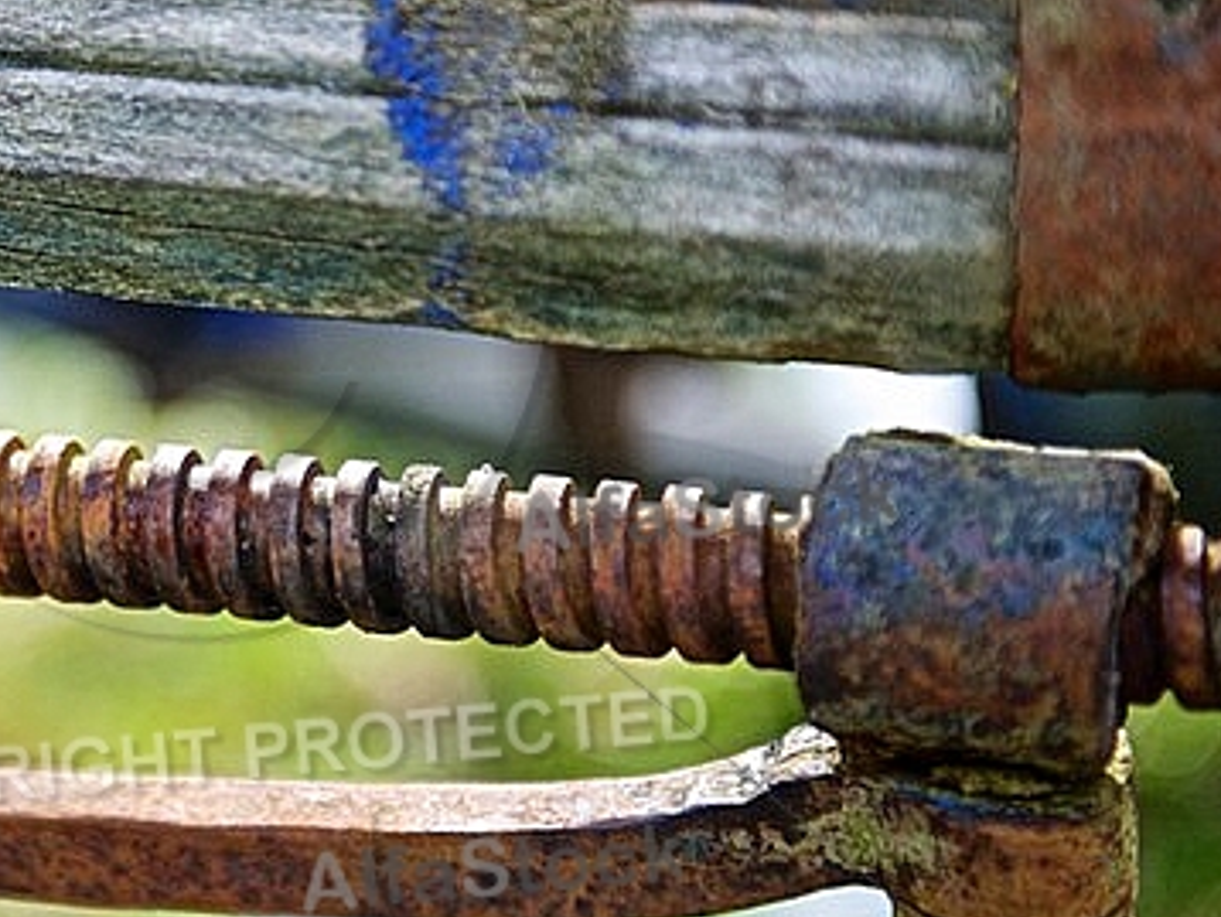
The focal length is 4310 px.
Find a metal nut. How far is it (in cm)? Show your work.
Pixel: (973, 598)
Opposite edges: (796, 669), (1168, 523)
Span in pixels = √((1168 − 796)² + (669 − 523)²) = 400 px
True span ≈ 6.0 cm
Distance = focal length × true span ÷ span in pixels = 4310 × 6.0 ÷ 400 = 64.7 cm
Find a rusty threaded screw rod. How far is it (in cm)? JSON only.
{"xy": [206, 536], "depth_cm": 70.8}
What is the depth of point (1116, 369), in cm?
64.2
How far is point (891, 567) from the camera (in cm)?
64.4
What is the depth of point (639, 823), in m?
0.692
